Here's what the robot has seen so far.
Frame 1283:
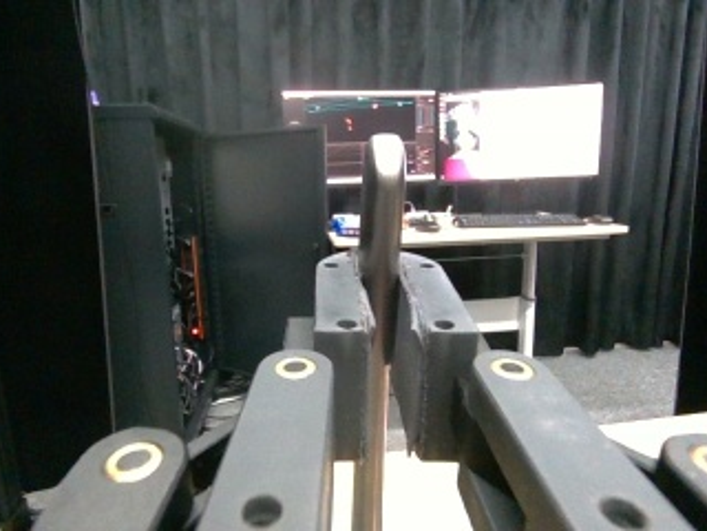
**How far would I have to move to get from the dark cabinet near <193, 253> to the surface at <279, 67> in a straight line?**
Around 0.82 meters

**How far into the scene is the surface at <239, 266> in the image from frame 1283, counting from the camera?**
Around 1.87 meters

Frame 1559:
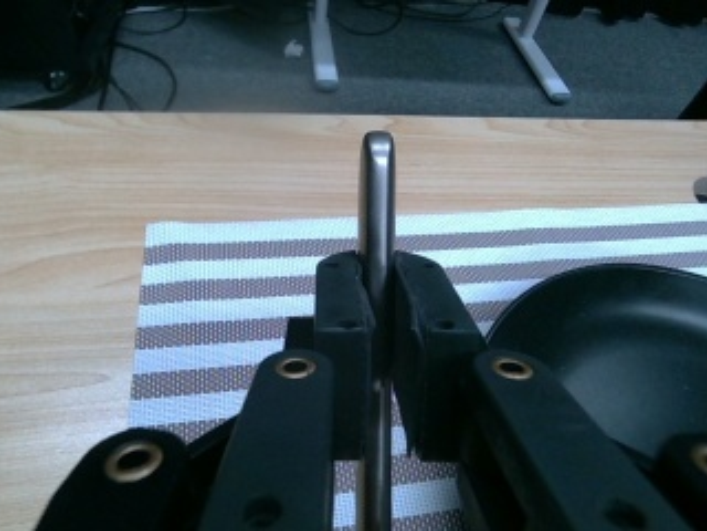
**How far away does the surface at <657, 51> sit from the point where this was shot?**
Around 1.86 meters

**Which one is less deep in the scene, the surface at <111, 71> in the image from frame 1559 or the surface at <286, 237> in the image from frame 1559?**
The surface at <286, 237> in the image from frame 1559

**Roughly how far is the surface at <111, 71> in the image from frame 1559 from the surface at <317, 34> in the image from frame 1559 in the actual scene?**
Around 0.62 meters

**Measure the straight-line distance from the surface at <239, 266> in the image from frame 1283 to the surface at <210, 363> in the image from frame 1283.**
Around 0.43 meters

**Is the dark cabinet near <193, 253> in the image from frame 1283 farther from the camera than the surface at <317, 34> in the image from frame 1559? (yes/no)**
Yes

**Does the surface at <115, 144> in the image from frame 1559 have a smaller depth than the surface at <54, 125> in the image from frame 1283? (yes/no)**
Yes

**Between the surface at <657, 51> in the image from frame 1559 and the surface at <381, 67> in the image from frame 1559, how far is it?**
Around 1.13 meters

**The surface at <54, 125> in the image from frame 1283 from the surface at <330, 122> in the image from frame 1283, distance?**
Around 0.94 meters

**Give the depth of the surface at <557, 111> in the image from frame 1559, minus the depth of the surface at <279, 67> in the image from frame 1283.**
-0.41 meters

